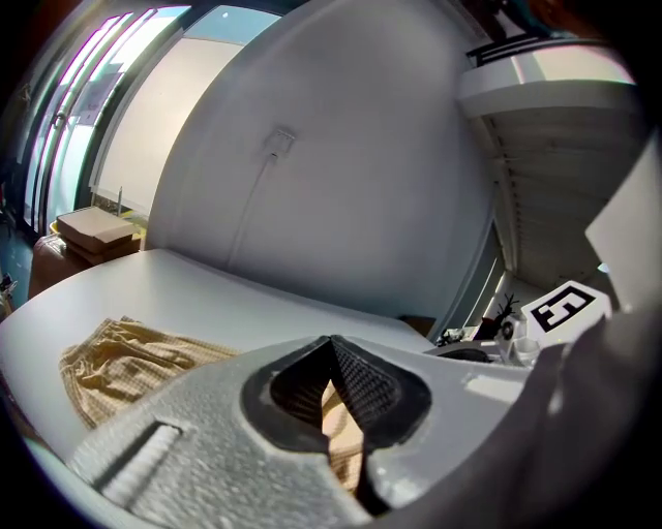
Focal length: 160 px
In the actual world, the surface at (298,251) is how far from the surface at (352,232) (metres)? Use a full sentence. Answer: A straight line from the surface at (298,251) to the surface at (352,232) would be 0.253 metres long.
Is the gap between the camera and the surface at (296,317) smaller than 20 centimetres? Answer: no
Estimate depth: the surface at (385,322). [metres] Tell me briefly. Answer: The surface at (385,322) sits 0.677 metres from the camera.
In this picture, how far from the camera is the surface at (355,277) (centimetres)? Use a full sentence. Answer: Looking through the camera, the surface at (355,277) is about 76.2 centimetres away.
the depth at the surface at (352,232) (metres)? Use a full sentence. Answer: In this image, the depth of the surface at (352,232) is roughly 0.689 metres.
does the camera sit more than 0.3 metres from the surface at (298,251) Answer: yes
